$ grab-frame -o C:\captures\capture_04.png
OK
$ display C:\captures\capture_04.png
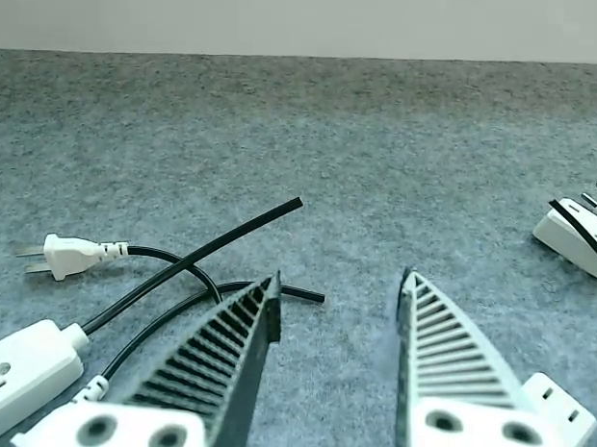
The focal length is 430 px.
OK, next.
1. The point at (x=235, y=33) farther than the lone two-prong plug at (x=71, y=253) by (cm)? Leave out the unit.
18.5
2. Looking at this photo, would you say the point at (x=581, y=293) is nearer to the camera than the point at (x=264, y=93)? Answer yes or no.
yes
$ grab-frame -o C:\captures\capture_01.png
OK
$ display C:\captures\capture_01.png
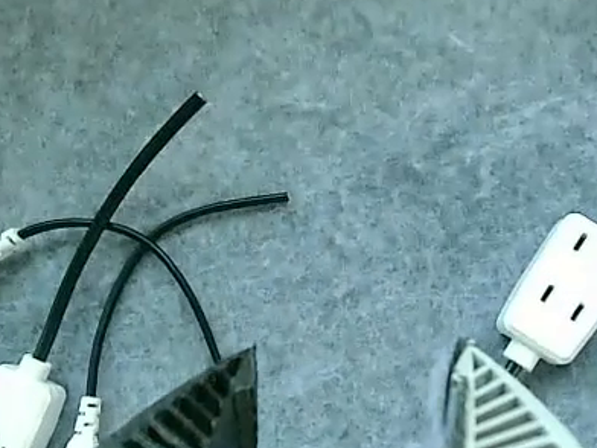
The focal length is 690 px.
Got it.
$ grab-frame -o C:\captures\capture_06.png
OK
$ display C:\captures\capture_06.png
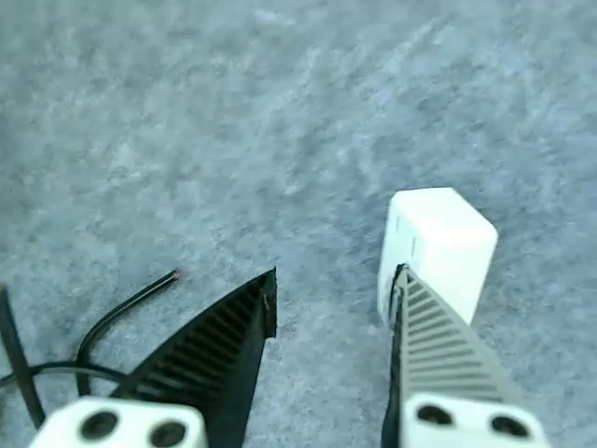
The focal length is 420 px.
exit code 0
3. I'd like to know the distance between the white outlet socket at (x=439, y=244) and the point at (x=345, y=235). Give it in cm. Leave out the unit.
3.6
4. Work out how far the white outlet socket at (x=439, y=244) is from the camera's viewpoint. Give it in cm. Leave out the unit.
11.7
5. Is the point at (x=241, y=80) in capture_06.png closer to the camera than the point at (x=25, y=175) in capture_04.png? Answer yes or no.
yes
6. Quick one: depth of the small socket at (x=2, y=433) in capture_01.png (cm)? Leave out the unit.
25.7
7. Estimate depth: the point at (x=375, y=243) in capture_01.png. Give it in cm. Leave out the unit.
27.4
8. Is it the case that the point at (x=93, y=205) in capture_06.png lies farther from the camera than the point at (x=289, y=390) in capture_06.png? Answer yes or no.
no
